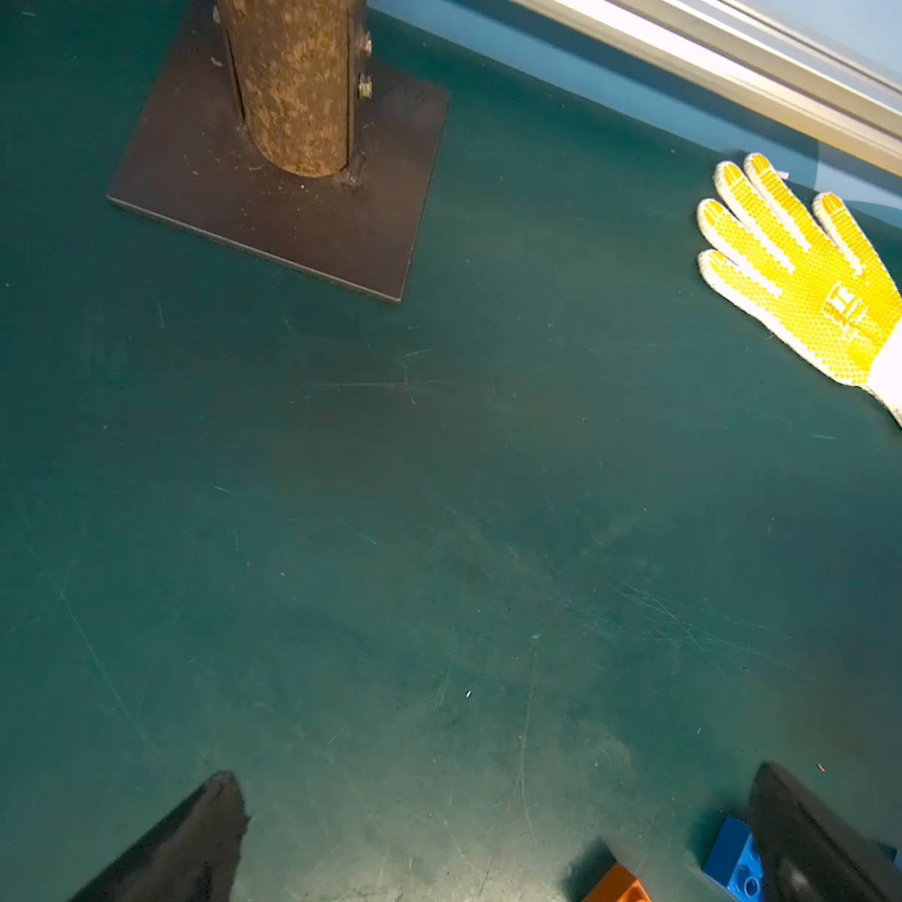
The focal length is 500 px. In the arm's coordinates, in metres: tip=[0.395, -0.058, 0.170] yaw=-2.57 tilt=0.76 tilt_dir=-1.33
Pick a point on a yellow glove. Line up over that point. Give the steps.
Yellow glove: pixel (803, 273)
Going straight down, the gripper lands at: (398, 667)
Gap right in the picture ≈ 0.274 m
Gap up in the picture ≈ 0.245 m
Picture right, in the arm's axes = (cos(yaw), sin(yaw)) = (cos(-2.57), sin(-2.57)) = (-0.841, -0.541)
Picture up, in the arm's axes = (-sin(yaw), cos(yaw)) = (0.541, -0.841)
Move = gap right × picture right + gap up × picture up = 0.274 × (-0.841, -0.541) + 0.245 × (0.541, -0.841) = (-0.098, -0.354) m
New position = tip + move = (0.395, -0.058) + (-0.098, -0.354) = (0.297, -0.412) m
Distance to move = √((-0.098)² + (-0.354)²) = 0.367 m
Lined up before moving (within 0.02 m)? 0.367 ≥ 0.02, so no
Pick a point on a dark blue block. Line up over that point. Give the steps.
Dark blue block: pixel (733, 866)
Going straight down, the gripper lands at: (398, 667)
Gap right in the picture ≈ 0.169 m
Gap up in the picture ≈ -0.092 m
Picture right, in the arm's axes = (cos(yaw), sin(yaw)) = (cos(-2.57), sin(-2.57)) = (-0.841, -0.541)
Picture up, in the arm's axes = (-sin(yaw), cos(yaw)) = (0.541, -0.841)
Move = gap right × picture right + gap up × picture up = 0.169 × (-0.841, -0.541) + (-0.092) × (0.541, -0.841) = (-0.192, -0.014) m
New position = tip + move = (0.395, -0.058) + (-0.192, -0.014) = (0.203, -0.072) m
Distance to move = √((-0.192)² + (-0.014)²) = 0.193 m
Lined up before moving (within 0.02 m)? 0.193 ≥ 0.02, so no
